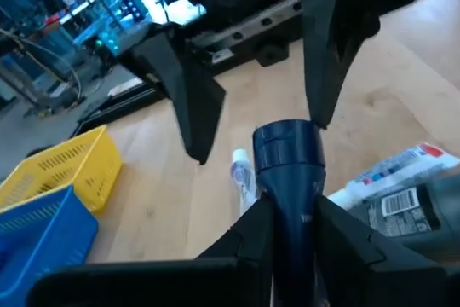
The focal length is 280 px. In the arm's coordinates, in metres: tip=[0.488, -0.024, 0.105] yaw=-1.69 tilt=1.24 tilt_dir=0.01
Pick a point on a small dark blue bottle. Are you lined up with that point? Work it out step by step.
Small dark blue bottle: pixel (288, 166)
Going straight down, the gripper lands at: (292, 204)
Offset right in the picture ≈ 0.004 m
Offset up in the picture ≈ 0.003 m
Picture right, in the arm's axes = (cos(yaw), sin(yaw)) = (cos(-1.69), sin(-1.69)) = (-0.119, -0.993)
Picture up, in the arm's axes = (-sin(yaw), cos(yaw)) = (0.993, -0.119)
Move = offset right × picture right + offset up × picture up = 0.004 × (-0.119, -0.993) + 0.003 × (0.993, -0.119) = (0.003, -0.004) m
New position = tip + move = (0.488, -0.024) + (0.003, -0.004) = (0.491, -0.028) m
Distance to move = √(0.003² + (-0.004)²) = 0.005 m
Lined up (within 0.02 m)? 0.005 < 0.02, so yes
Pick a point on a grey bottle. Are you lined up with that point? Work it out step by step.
Grey bottle: pixel (457, 205)
Going straight down, the gripper lands at: (292, 204)
Offset right in the picture ≈ 0.076 m
Offset up in the picture ≈ 0.025 m
Picture right, in the arm's axes = (cos(yaw), sin(yaw)) = (cos(-1.69), sin(-1.69)) = (-0.119, -0.993)
Picture up, in the arm's axes = (-sin(yaw), cos(yaw)) = (0.993, -0.119)
Move = offset right × picture right + offset up × picture up = 0.076 × (-0.119, -0.993) + 0.025 × (0.993, -0.119) = (0.016, -0.078) m
New position = tip + move = (0.488, -0.024) + (0.016, -0.078) = (0.504, -0.102) m
Distance to move = √(0.016² + (-0.078)²) = 0.080 m
Lined up (within 0.02 m)? 0.080 ≥ 0.02, so no
